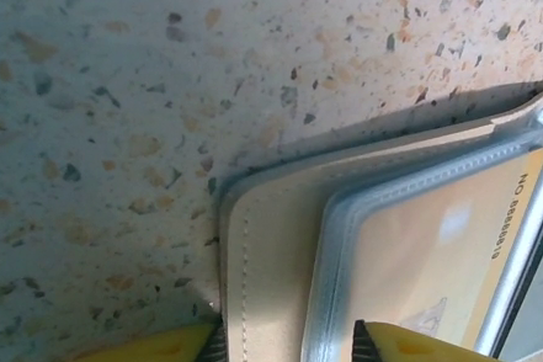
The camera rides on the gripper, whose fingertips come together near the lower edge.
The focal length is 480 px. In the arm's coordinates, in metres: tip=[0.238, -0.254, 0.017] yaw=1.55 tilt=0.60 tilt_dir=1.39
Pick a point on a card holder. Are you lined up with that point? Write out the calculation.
Card holder: pixel (270, 233)
Spot straight below the gripper: (277, 331)
Offset right in the picture ≈ -0.002 m
Offset up in the picture ≈ 0.026 m
Picture right, in the arm's axes = (cos(yaw), sin(yaw)) = (cos(1.55), sin(1.55)) = (0.021, 1.000)
Picture up, in the arm's axes = (-sin(yaw), cos(yaw)) = (-1.000, 0.021)
Move = offset right × picture right + offset up × picture up = -0.002 × (0.021, 1.000) + 0.026 × (-1.000, 0.021) = (-0.026, -0.001) m
Target = tip + move = (0.238, -0.254) + (-0.026, -0.001) = (0.212, -0.255) m
Distance to move = √((-0.026)² + (-0.001)²) = 0.026 m
Lined up (within 0.02 m)? 0.026 ≥ 0.02, so no
